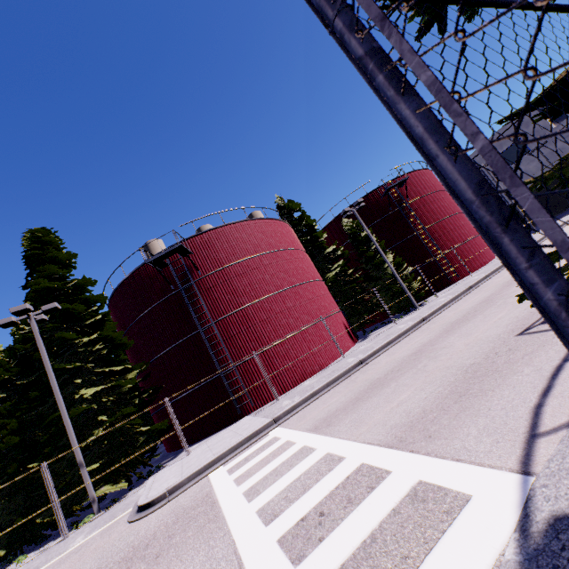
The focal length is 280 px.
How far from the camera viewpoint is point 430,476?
12.6 feet

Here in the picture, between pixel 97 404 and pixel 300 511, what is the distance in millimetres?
14528

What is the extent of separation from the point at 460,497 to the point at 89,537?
13326 millimetres

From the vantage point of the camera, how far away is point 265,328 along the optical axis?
18734 millimetres

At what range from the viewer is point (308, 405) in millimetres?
11703

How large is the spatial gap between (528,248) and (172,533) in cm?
903

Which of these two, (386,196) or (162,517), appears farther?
(386,196)

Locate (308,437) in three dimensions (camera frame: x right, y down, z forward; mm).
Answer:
(681, 4272, 7926)

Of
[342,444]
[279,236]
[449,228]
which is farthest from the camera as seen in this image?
[449,228]

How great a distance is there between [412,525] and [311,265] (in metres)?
22.4

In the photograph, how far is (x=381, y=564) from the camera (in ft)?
9.77

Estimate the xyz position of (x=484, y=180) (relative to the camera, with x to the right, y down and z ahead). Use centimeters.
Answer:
(39, -21, 56)

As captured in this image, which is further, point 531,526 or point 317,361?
point 317,361

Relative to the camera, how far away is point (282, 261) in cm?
2164

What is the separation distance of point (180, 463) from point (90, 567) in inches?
222

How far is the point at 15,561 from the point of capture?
1176 centimetres

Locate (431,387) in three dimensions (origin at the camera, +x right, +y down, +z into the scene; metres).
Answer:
(3.48, 2.43, 6.72)

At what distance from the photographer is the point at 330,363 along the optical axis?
19500 mm

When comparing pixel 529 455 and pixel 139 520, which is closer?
pixel 529 455

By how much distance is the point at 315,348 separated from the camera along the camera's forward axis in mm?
18156

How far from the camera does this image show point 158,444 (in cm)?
3200

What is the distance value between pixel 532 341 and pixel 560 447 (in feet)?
12.5

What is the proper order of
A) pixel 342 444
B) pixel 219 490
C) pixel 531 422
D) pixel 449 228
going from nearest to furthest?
pixel 531 422, pixel 342 444, pixel 219 490, pixel 449 228
